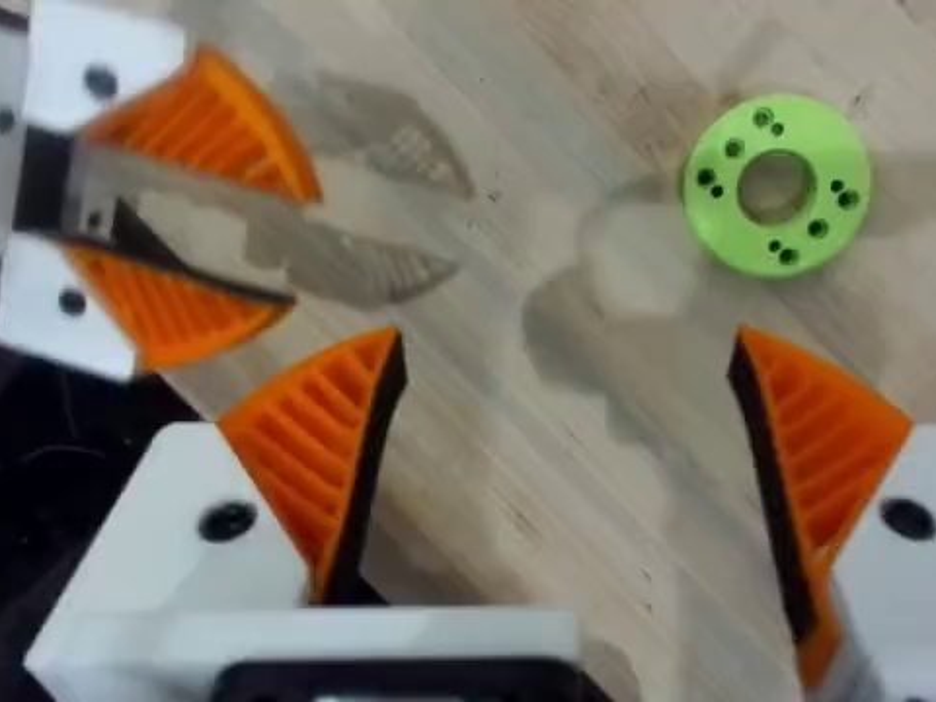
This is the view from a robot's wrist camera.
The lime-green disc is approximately four inches in width.
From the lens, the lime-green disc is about fourteen inches away.
